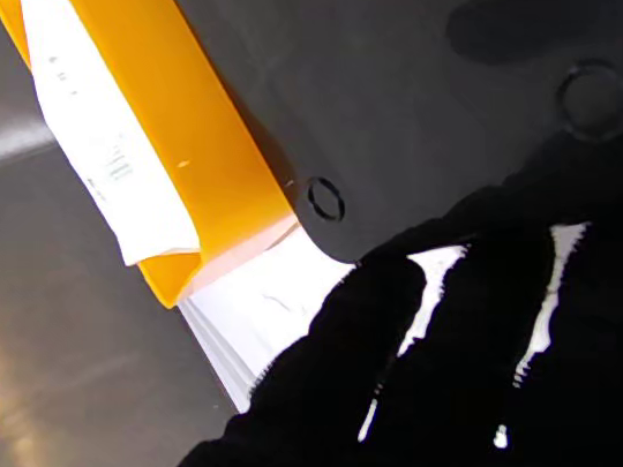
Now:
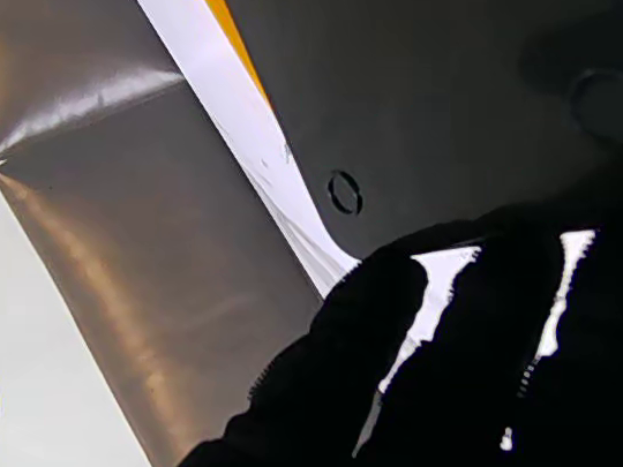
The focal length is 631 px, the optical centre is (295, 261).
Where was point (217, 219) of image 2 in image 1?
[102, 277]
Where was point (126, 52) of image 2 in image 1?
[15, 105]
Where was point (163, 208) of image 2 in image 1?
[45, 265]
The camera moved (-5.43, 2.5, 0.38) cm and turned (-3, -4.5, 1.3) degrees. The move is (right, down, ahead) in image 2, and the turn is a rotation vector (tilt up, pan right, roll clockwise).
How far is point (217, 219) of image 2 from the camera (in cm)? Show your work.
In image 1: (102, 277)
Lens distortion: small
Without the rotation = (102, 277) rotated by (3, 4.5, -1.3) degrees = (155, 248)
Shift in x = 155 - 217 = -62 px
Pixels from centre = 155 - 295 = -140 px
Depth = (focal length * move right - pixels from centre * move ahead) / shift = (631 * (-5.43) - (-140) * 0.38) / (-62) = (-3426.33 - (-53.2)) / (-62) = -3373.13 / (-62) = 54.4 cm
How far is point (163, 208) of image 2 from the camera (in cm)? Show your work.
In image 1: (45, 265)
Lens distortion: small
Without the rotation = (45, 265) rotated by (3, 4.5, -1.3) degrees = (100, 237)
Shift in x = 100 - 163 = -63 px
Pixels from centre = 100 - 295 = -195 px
Depth = (focal length * move right - pixels from centre * move ahead) / shift = (631 * (-5.43) - (-195) * 0.38) / (-63) = (-3426.33 - (-74.1)) / (-63) = -3352.23 / (-63) = 53.2 cm
